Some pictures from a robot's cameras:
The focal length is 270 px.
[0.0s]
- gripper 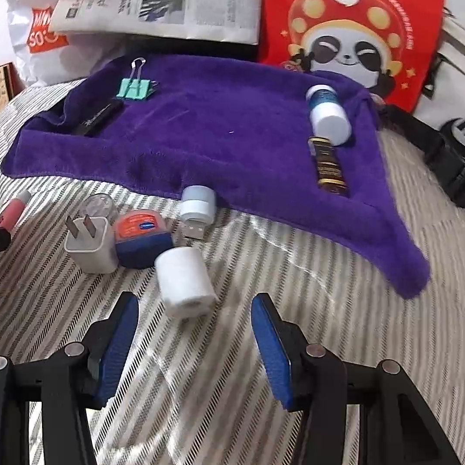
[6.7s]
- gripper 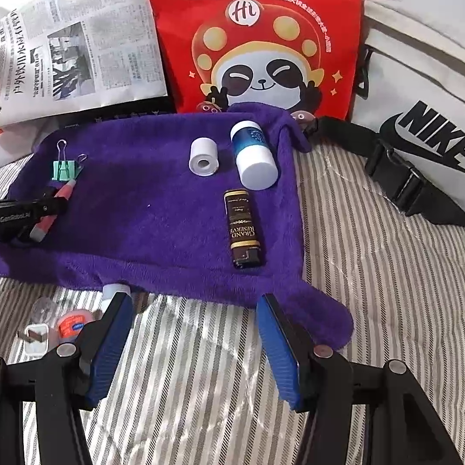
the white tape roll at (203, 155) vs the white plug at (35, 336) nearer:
the white plug
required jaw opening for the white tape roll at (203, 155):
28 mm
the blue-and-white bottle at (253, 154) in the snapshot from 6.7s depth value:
233 mm
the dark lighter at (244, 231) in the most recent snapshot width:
23 mm
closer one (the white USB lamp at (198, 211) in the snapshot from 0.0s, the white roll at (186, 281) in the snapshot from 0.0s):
the white roll
